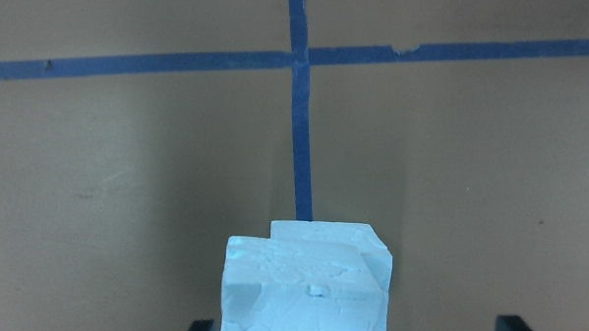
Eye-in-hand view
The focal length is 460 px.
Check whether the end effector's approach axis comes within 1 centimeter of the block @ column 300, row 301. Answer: no
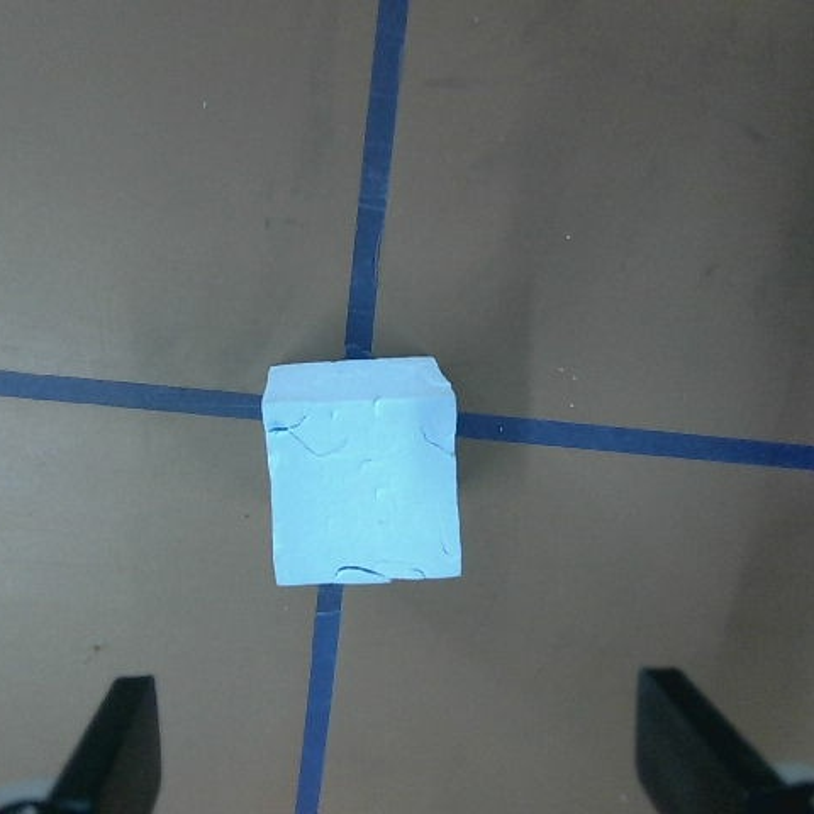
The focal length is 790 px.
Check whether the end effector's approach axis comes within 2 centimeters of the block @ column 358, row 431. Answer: no
